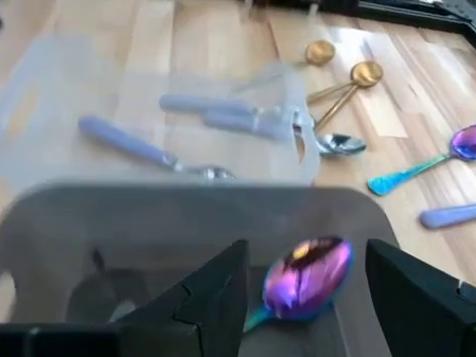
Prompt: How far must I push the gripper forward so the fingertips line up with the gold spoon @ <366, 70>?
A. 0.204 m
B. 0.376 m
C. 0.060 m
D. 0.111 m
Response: B

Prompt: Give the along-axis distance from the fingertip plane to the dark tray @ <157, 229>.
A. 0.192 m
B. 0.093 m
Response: B

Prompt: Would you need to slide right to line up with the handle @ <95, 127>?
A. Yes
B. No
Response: B

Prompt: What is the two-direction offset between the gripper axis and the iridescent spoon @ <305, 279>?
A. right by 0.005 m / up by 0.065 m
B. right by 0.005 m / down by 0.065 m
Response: B

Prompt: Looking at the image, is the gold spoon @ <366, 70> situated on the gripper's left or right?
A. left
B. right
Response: B

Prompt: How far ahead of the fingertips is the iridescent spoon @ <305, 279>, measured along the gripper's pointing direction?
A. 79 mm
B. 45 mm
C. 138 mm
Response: A

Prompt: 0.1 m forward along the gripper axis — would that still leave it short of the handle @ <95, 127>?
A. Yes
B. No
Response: A

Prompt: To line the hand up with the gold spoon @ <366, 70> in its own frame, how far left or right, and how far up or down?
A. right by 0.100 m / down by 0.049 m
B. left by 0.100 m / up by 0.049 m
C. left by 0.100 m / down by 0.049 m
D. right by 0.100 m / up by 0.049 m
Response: D

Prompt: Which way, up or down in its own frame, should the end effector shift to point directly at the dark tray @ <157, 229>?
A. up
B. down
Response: B

